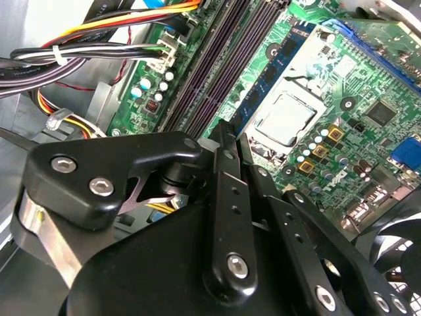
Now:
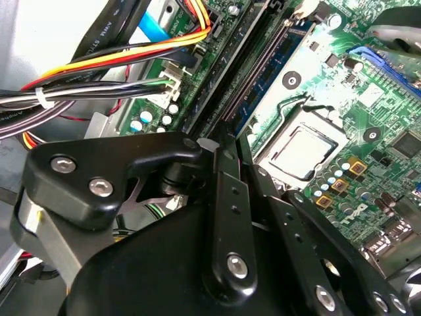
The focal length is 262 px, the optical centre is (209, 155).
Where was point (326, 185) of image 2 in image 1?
[308, 151]
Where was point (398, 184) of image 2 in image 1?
[374, 151]
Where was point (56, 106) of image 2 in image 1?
[68, 64]
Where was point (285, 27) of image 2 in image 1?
[266, 2]
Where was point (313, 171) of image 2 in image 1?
[295, 137]
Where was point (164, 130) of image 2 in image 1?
[161, 96]
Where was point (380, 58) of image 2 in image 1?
[349, 29]
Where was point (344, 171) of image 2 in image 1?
[323, 138]
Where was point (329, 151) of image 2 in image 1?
[309, 118]
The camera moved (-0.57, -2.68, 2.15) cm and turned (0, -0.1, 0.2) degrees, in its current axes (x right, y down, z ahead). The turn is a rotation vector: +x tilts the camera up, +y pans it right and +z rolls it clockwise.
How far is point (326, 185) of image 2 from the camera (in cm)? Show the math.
In image 1: (308, 151)
Lens distortion: small
Without the rotation = (308, 151) rotated by (0, 0.1, -0.2) degrees = (309, 151)
Parallax in y = 151 − 185 = -34 px
Pixels from centre = 151 − 155 = -4 px
Depth = (focal length × move down − pixels from centre × move ahead) / parallax = (262 × (-2.68) − (-4) × 2.15) / (-34) = (-702.16 − (-8.6)) / (-34) = -693.56 / (-34) = 20.4 cm
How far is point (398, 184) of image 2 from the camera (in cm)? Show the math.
In image 1: (374, 151)
Lens distortion: small
Without the rotation = (374, 151) rotated by (0, 0.1, -0.2) degrees = (375, 150)
Parallax in y = 150 − 184 = -34 px
Pixels from centre = 150 − 155 = -5 px
Depth = (focal length × move down − pixels from centre × move ahead) / parallax = (262 × (-2.68) − (-5) × 2.15) / (-34) = (-702.16 − (-10.75)) / (-34) = -691.41 / (-34) = 20.3 cm
